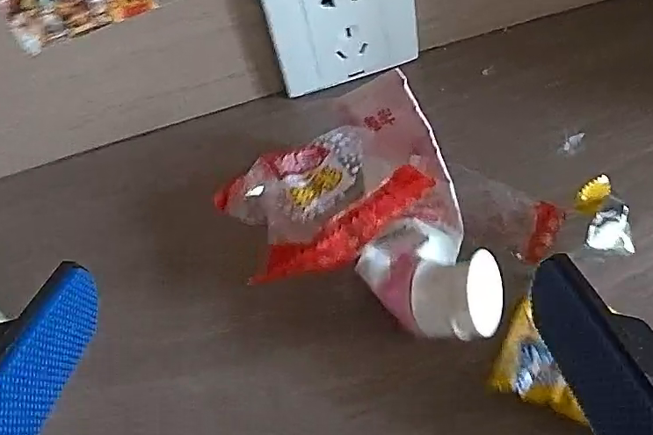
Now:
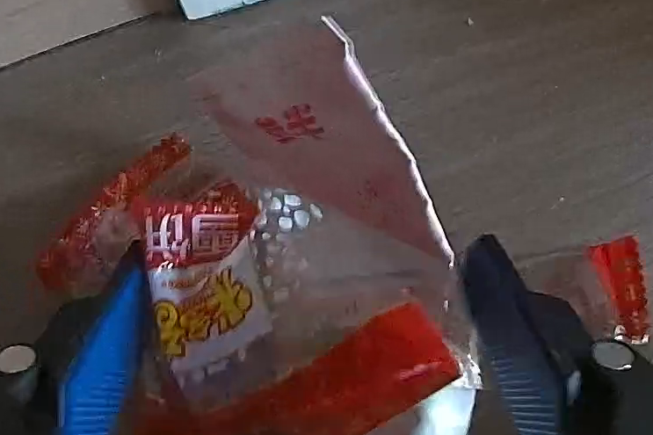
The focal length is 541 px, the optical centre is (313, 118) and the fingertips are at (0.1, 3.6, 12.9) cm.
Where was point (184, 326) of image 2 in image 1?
[308, 193]
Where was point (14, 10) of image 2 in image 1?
[191, 86]
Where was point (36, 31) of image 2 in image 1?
[201, 99]
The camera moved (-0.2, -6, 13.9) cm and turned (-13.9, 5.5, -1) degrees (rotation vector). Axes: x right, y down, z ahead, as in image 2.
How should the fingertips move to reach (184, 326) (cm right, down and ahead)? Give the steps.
Match in image 1: (308, 193)
Lens distortion: large, but it has little effect on this depth
With the camera's turn undone = (308, 193) rotated by (13.9, -5.5, 1) degrees = (256, 60)
Parallax in y = 60 - 326 = -266 px
Pixels from centre = 60 - 118 = -58 px
Depth = (focal length * move down - pixels from centre * move ahead) / parallax = (541 * (-6) - (-58) * 13.9) / (-266) = (-3246 - (-806.2)) / (-266) = -2439.8 / (-266) = 9.2 cm
Right of the camera ≈ -2.3 cm
Down from the camera ≈ 3.8 cm
From the fingertips = (right, down, depth) - fingertips = (-2.3, 3.8, 9.2) - (0.1, 3.6, 12.9) = (-2.4, 0.2, -3.7) cm
If I closed now, would that point be between the fingertips? maybe
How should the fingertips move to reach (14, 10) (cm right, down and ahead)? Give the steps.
Match in image 1: (191, 86)
Lens distortion: too large to triangulate
Depth by eye ≈ 16.0 cm
Right of the camera ≈ -10.1 cm
Down from the camera ≈ -3.6 cm
From the fingertips = (right, down, depth) - fingertips = (-10.1, -3.6, 16.0) - (0.1, 3.6, 12.9) = (-10.2, -7.2, 3.1) cm
If I closed now, would that point be between the fingertips? no
